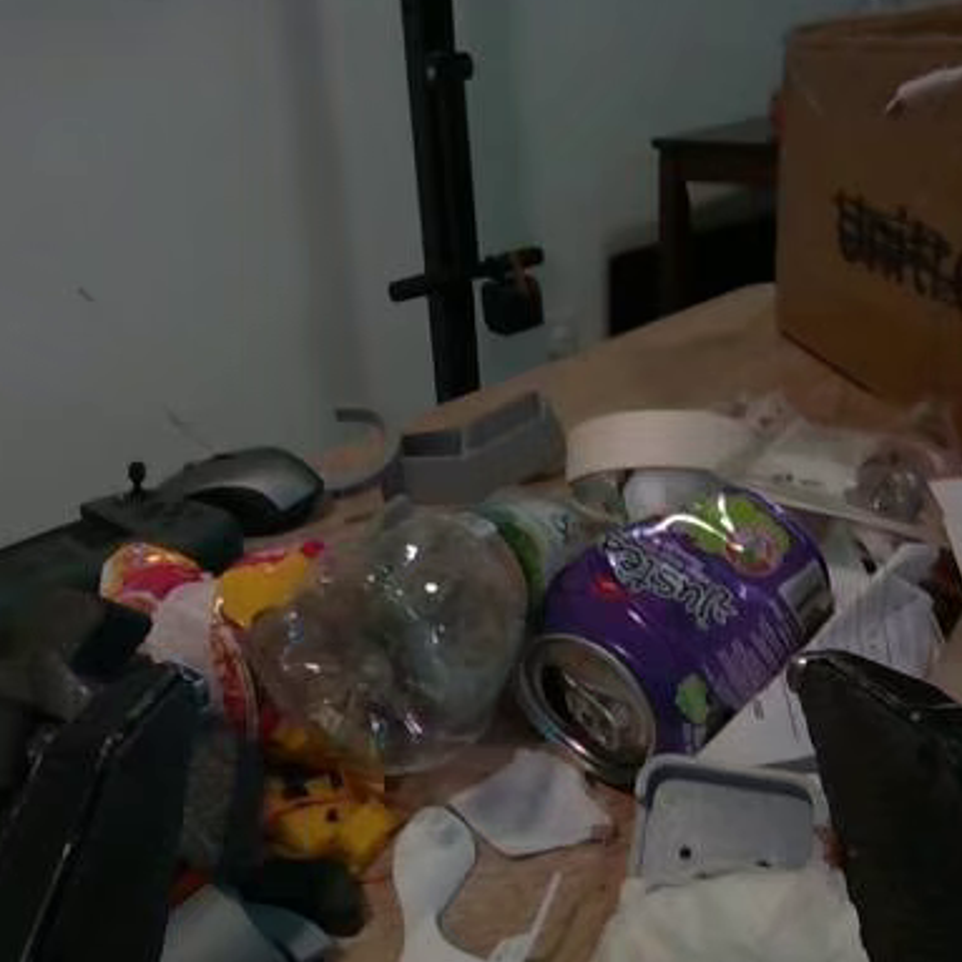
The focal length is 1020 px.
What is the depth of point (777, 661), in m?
0.300
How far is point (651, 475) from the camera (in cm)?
38.6
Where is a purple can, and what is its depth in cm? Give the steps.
Position in the image: (689, 609)
Opposite edges: (549, 737), (783, 512)
Size in pixels = √((783 − 549)² + (737 − 512)²) = 325 px
True size ≈ 10.5 cm
Distance from the camera = focal length × true size ÷ size in pixels = 1020 × 10.5 ÷ 325 = 33.0 cm
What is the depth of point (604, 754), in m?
0.294
